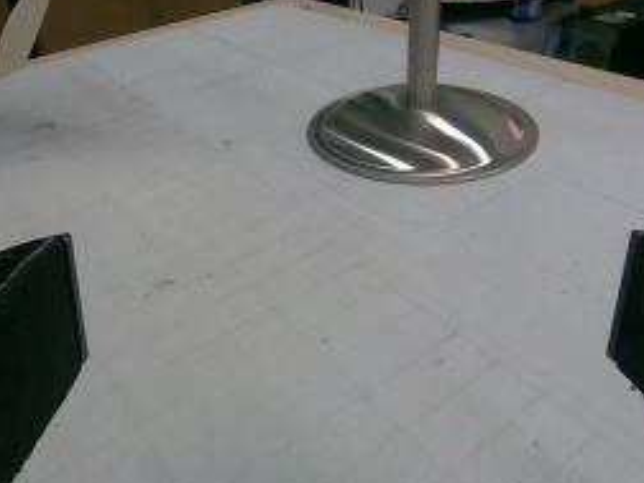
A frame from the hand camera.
Query: If I drew a straight line from point (351, 461) to point (407, 346), how long would it be, in centimetres?
Result: Around 5.4 centimeters
Query: For the log: distance between point (343, 198) and point (451, 277), in centimetres?
Result: Around 8.4 centimeters
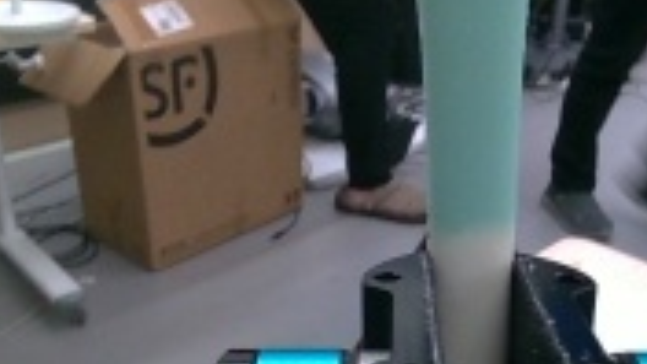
Query: If I drew a straight line from point (255, 189) to point (299, 244), how long would it be, in centimetres?
Result: Around 18.6 centimeters
Query: For the log: distance between point (53, 240) and point (45, 163), in centimetres?
Result: Around 56.1 centimeters
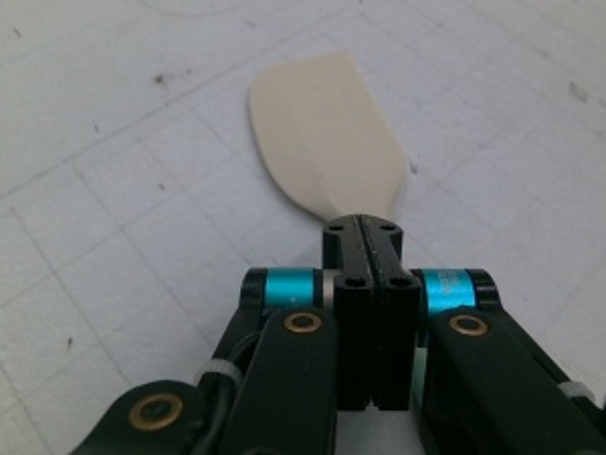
Query: If I drew a straight line from point (31, 241) to point (512, 267), how long would it be, in centimetres?
Result: Around 13.1 centimeters
Query: For the log: distance between point (104, 284) and point (59, 328), in centimetres?
Result: Around 1.4 centimeters
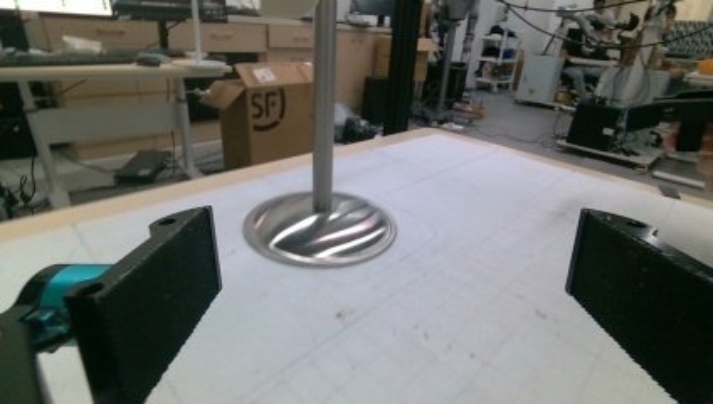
Query: If I drew a straight line from point (132, 148) to point (589, 184), how long would it be, in centimetres?
Result: Around 258.1 centimeters
Query: For the log: distance between point (303, 76) and point (488, 118), in centimetres?
Result: Around 273.3 centimeters
